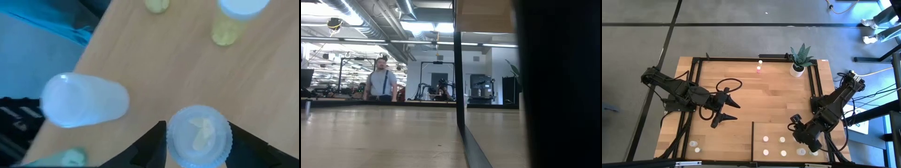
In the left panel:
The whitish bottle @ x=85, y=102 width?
3.0 cm

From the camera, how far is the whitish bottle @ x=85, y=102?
10.0 cm

